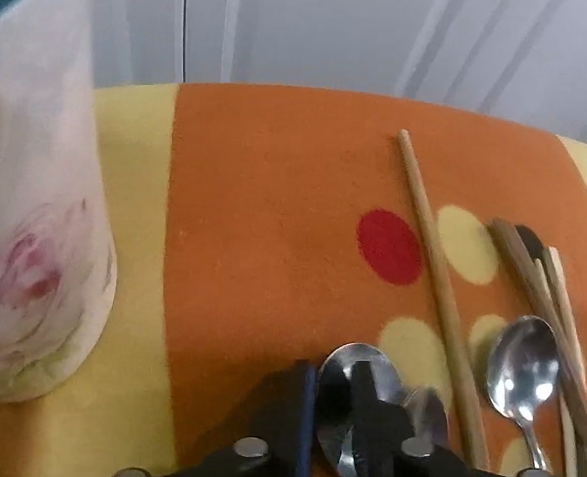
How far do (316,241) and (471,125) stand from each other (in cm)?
14.0

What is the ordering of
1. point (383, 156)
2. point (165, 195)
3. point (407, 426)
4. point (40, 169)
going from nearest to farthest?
point (40, 169) → point (407, 426) → point (165, 195) → point (383, 156)

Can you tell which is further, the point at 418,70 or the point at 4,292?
the point at 418,70

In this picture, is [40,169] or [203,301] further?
[203,301]

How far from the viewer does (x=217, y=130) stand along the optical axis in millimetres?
179

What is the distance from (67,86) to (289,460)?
3.37 inches

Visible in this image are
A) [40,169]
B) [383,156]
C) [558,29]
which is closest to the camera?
[40,169]

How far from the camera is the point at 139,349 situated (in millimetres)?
121

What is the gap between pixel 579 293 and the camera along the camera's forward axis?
0.540 ft

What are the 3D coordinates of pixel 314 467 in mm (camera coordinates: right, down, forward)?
(6, 73, 109)

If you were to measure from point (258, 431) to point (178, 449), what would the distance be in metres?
0.04

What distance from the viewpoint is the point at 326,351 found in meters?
0.13

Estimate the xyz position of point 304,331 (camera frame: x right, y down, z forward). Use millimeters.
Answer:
(4, 33, 134)

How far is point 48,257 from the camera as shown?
0.229 ft

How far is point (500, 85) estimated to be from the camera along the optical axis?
59.9cm

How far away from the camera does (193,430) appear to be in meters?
0.11

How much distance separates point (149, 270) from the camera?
137 mm

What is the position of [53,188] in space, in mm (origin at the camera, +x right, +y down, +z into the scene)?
(-46, -11, 64)

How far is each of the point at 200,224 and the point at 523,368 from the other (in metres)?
0.14

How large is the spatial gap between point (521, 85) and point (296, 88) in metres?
0.61

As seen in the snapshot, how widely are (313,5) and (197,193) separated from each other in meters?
0.45

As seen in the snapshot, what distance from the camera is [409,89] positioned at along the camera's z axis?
62.2 cm

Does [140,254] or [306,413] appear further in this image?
[140,254]
